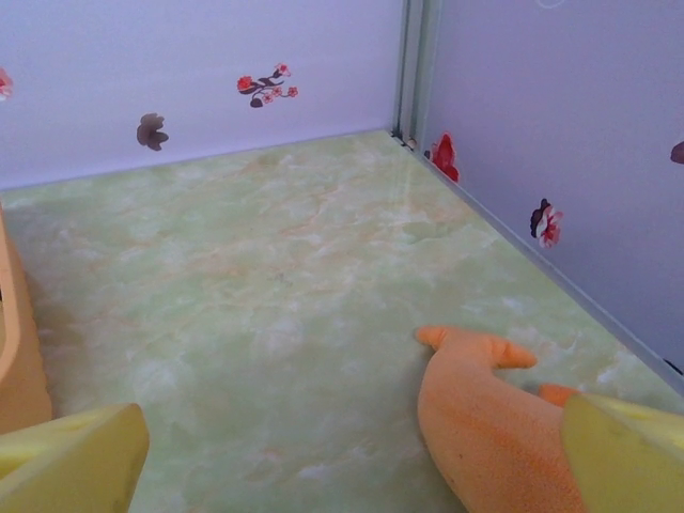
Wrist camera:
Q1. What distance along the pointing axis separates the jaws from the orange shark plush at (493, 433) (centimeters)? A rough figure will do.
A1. Approximately 5 cm.

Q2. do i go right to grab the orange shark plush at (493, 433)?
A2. Yep.

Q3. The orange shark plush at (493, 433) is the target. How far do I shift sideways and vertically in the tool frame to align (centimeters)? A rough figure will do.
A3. 6 cm right; 6 cm down.

